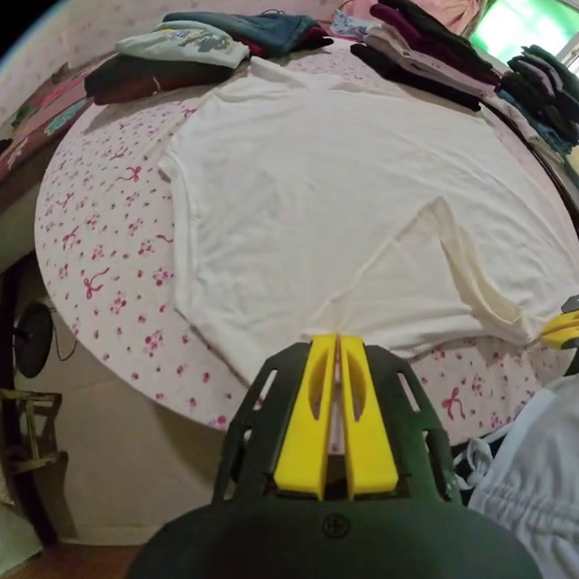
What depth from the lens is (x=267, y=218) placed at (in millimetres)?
197

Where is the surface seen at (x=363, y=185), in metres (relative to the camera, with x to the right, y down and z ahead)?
(0.069, -0.106, 0.224)

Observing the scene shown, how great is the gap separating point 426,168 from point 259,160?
19.9 centimetres

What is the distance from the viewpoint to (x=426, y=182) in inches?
9.55

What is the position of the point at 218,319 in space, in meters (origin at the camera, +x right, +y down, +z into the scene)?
(-0.049, 0.019, 0.164)

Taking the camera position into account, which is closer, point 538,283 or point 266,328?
point 266,328

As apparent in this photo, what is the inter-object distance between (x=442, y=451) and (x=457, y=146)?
1.494ft

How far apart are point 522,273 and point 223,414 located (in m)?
0.35

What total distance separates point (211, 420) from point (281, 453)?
97 millimetres

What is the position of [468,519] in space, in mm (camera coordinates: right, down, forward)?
(40, 53, 27)

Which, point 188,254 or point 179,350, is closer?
point 179,350

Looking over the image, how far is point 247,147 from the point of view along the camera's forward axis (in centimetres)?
24.0

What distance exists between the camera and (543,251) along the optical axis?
9.11 inches

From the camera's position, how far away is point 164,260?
0.18 meters

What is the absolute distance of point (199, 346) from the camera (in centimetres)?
15.6

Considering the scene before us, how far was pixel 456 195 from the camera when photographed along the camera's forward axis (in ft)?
0.79

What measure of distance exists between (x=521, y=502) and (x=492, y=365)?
12.8 centimetres

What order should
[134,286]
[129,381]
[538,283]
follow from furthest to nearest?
[538,283] > [134,286] > [129,381]

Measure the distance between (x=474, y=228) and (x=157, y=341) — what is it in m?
0.33

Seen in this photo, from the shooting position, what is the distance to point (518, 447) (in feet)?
0.37

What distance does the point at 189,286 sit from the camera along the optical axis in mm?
173

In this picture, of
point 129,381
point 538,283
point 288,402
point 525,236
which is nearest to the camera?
point 288,402

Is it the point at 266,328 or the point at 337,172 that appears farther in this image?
the point at 337,172
